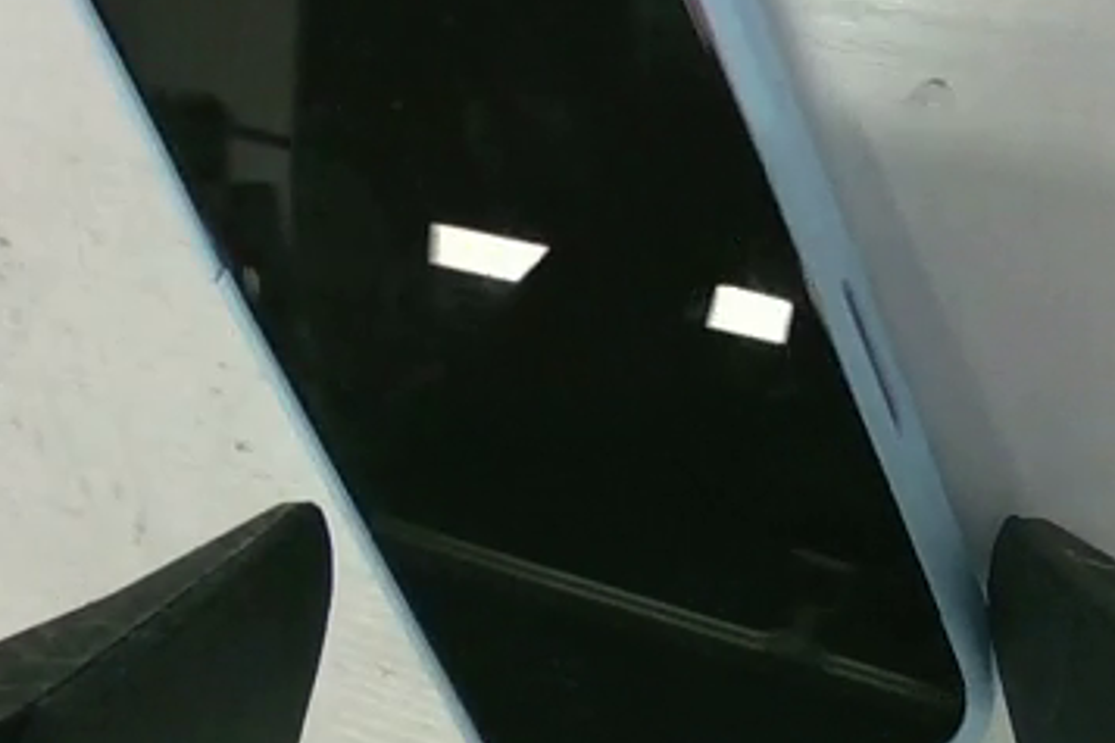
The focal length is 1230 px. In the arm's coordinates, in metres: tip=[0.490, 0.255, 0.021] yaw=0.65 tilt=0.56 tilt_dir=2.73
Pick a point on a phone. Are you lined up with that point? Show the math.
Phone: at (476, 235)
Spot straight below the gripper: (665, 528)
Offset right in the picture ≈ -0.023 m
Offset up in the picture ≈ 0.036 m
Picture right, in the arm's axes = (cos(yaw), sin(yaw)) = (cos(0.65), sin(0.65)) = (0.796, 0.605)
Picture up, in the arm's axes = (-sin(yaw), cos(yaw)) = (-0.605, 0.796)
Move = offset right × picture right + offset up × picture up = -0.023 × (0.796, 0.605) + 0.036 × (-0.605, 0.796) = (-0.040, 0.015) m
New position = tip + move = (0.490, 0.255) + (-0.040, 0.015) = (0.450, 0.270) m
Distance to move = √((-0.040)² + 0.015²) = 0.043 m
Lined up (within 0.02 m)? 0.043 ≥ 0.02, so no
